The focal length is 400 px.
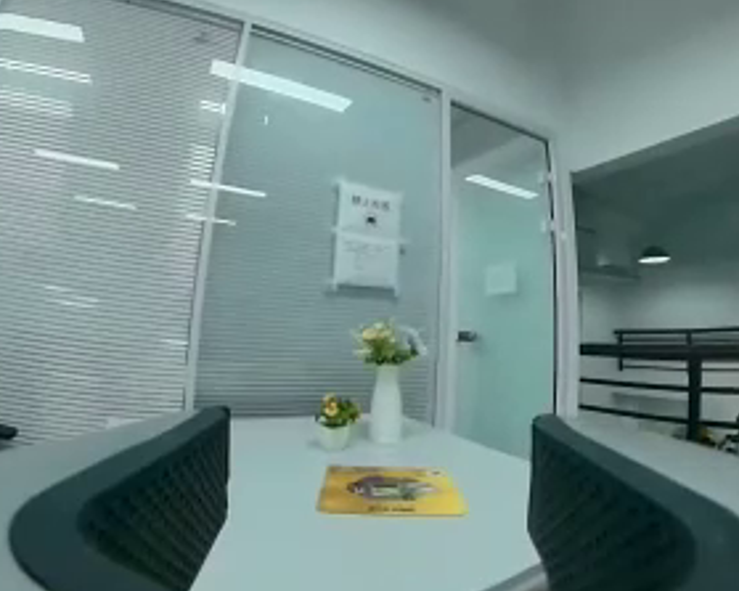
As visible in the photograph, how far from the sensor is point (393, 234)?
69.99 inches

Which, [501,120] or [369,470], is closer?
[369,470]

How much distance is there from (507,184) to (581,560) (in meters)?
2.426

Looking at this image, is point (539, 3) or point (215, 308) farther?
point (539, 3)

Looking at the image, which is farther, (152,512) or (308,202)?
(308,202)

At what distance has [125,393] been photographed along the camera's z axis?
4.240 feet

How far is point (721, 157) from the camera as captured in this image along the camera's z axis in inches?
112.26

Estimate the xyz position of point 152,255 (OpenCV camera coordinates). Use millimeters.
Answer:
(-779, -124, 1340)

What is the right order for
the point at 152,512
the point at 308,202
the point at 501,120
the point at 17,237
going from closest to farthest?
the point at 152,512
the point at 17,237
the point at 308,202
the point at 501,120

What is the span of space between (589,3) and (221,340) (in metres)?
3.089

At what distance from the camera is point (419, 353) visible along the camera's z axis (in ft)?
3.819

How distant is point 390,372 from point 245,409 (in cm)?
64.9

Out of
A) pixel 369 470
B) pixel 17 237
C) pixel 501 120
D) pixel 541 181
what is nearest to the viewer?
pixel 369 470

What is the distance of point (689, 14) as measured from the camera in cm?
152.6

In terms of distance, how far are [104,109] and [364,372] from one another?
146.8 cm

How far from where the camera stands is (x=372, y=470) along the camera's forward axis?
37.05 inches

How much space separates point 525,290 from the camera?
2.493m

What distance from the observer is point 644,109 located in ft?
6.232

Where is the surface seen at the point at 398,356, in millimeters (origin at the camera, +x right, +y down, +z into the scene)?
(83, 176, 1158)

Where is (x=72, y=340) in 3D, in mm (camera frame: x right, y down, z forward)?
(-1010, 185, 1215)

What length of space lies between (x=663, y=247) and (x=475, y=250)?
4.281m

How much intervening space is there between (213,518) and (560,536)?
80mm

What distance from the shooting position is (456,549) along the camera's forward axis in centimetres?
59.4
